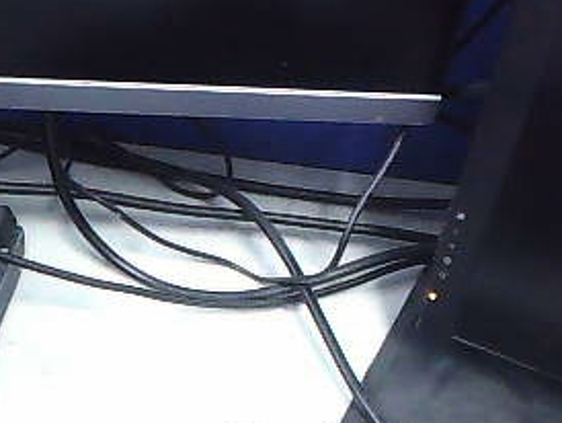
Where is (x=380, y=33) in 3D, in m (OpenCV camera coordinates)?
(0.042, -0.076, 0.407)

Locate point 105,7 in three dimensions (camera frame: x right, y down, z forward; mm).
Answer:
(-73, -86, 383)

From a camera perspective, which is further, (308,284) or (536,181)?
(308,284)

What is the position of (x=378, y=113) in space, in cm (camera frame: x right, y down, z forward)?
(4.3, -4.4, 42.6)

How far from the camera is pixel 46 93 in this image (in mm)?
399

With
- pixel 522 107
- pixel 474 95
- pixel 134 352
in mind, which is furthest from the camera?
pixel 134 352

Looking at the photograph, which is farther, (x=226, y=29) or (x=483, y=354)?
(x=483, y=354)

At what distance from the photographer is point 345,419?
468mm

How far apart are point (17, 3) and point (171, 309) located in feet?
0.658

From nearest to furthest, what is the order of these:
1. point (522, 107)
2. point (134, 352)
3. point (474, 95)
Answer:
point (522, 107), point (474, 95), point (134, 352)

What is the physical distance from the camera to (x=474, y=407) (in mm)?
478

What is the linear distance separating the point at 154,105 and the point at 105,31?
40mm

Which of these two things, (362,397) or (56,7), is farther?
(362,397)

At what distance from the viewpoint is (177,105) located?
0.411 m

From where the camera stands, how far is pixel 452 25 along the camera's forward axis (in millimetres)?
409

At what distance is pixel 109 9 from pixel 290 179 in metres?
0.235

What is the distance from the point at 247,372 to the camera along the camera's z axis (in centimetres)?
48.6

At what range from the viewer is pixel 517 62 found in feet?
1.208

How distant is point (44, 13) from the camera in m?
0.381

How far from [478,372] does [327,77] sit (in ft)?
0.579

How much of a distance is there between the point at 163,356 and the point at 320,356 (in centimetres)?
8.3

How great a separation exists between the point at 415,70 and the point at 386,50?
0.057ft

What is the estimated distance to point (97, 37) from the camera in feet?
1.284
